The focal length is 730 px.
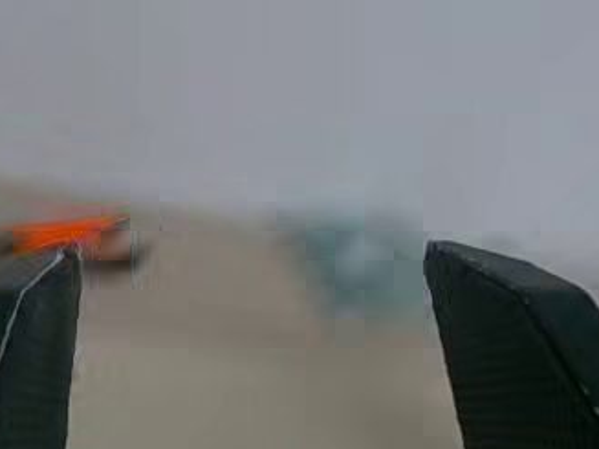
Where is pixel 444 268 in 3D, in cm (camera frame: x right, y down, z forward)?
(1.9, 0.6, 10.3)

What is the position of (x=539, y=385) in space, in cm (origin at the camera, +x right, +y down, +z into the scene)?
(2.3, 1.6, 7.5)

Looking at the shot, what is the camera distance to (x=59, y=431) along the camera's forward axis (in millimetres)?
86

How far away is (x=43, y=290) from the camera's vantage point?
0.08m

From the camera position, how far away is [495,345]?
85 mm

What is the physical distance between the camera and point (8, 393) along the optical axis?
2.59 inches

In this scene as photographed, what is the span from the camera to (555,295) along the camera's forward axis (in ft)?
0.27

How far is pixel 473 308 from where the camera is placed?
0.09 metres

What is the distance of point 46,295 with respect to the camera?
81mm

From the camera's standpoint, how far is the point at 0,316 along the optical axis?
6.9cm

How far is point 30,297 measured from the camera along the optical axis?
7.5 cm
